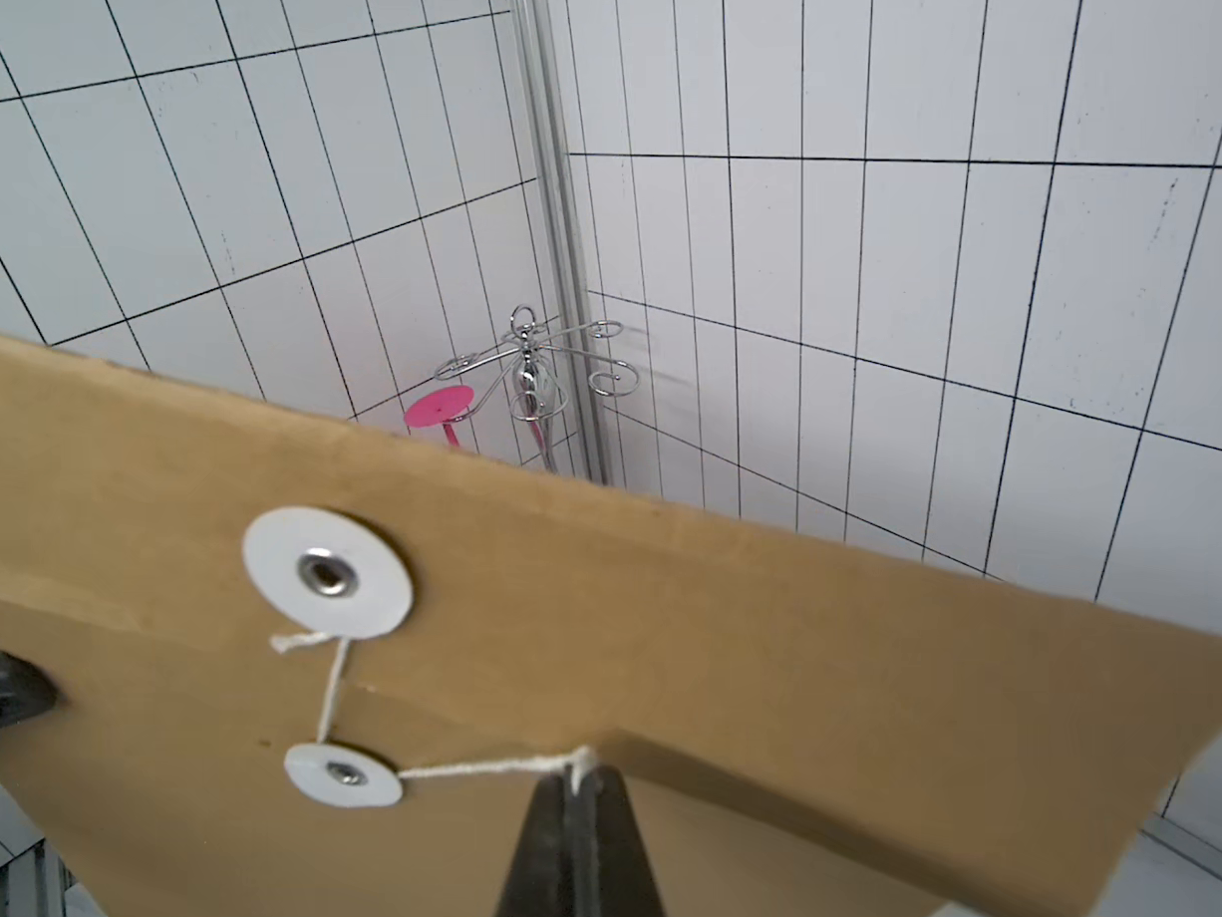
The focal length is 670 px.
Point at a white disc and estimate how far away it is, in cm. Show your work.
Position in the image: (333, 576)
Endpoints: (245, 532), (407, 613)
Size in the image = sqrt((407 - 245)**2 + (613 - 532)**2) = 181 px
Physical size ~ 2.5 cm
Distance = focal length * physical size / size in the image = 670 * 2.5 / 181 = 9.3 cm
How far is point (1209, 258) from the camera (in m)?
0.375
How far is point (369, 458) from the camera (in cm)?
8.5
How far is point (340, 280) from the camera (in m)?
0.700
